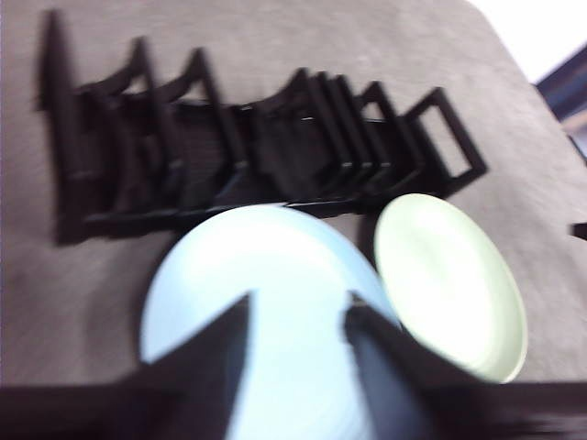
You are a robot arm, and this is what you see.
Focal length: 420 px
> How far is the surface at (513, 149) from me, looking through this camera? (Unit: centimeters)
around 70 cm
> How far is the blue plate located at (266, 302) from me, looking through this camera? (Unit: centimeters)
around 32 cm
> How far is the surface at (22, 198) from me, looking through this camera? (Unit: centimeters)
around 26 cm
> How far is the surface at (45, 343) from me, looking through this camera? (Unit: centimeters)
around 24 cm
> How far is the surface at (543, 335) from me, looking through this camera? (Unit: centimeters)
around 49 cm
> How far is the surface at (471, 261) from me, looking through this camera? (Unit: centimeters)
around 48 cm
